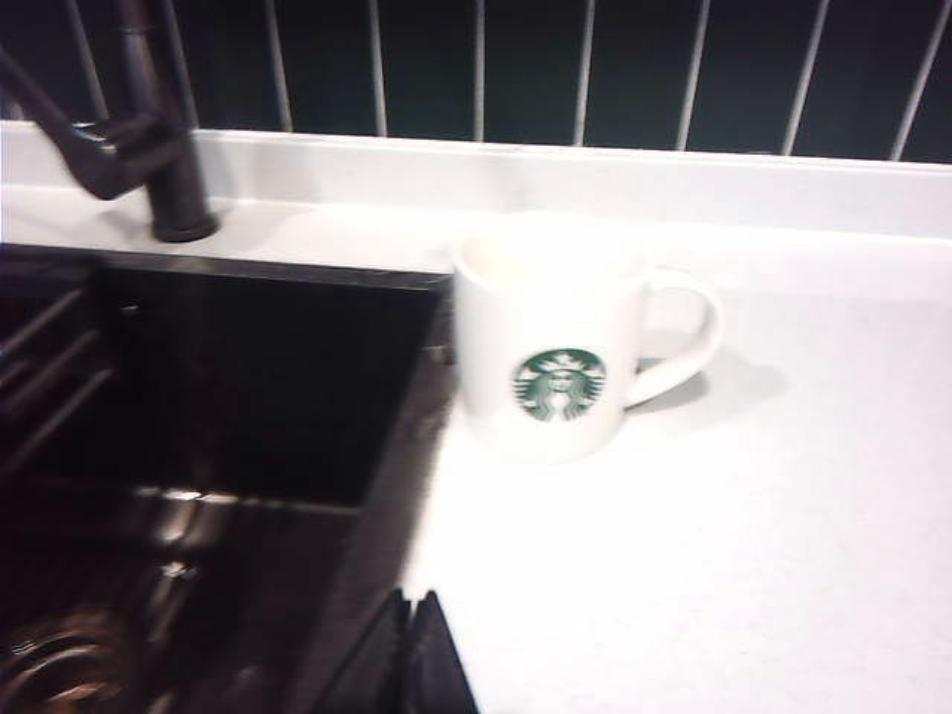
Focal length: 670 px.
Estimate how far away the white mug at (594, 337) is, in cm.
31.4
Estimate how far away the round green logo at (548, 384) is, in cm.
28.3
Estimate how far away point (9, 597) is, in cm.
48.0
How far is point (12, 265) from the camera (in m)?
0.450
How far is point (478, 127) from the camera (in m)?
0.528
